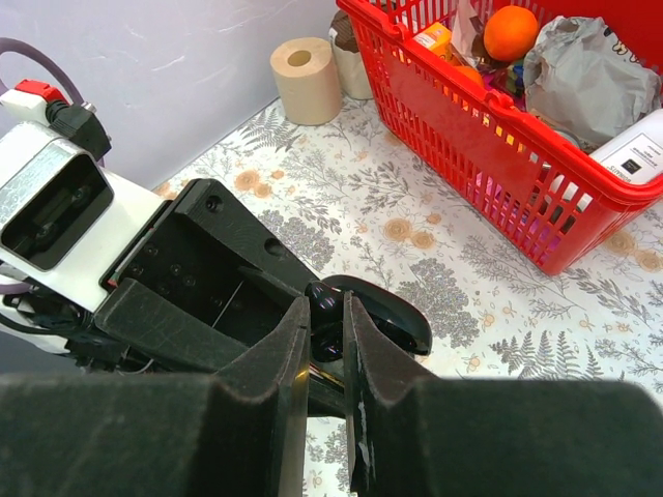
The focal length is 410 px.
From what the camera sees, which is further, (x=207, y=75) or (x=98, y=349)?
(x=207, y=75)

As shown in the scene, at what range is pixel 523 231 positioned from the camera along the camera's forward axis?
0.49m

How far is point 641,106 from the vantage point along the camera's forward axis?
1.548 feet

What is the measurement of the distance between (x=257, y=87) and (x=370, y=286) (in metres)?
0.74

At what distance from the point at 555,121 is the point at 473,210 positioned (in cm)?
15.3

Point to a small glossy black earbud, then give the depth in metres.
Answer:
(323, 298), 0.160 metres

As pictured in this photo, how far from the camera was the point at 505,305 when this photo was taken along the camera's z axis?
520 mm

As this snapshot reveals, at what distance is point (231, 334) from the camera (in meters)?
0.20

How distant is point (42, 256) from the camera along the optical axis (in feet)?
0.50

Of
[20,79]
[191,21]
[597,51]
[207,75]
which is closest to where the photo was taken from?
[597,51]

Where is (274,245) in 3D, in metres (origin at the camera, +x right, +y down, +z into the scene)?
(-0.027, -0.003, 0.190)

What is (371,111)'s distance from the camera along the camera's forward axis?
0.72 metres

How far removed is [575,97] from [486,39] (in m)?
0.20

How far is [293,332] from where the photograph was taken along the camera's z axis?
10.5cm

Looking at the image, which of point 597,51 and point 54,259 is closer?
point 54,259

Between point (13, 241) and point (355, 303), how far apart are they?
0.377ft

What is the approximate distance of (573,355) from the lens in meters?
0.48

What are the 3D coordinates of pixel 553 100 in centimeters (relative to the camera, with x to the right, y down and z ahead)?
(27.8, -19.0, 50.4)
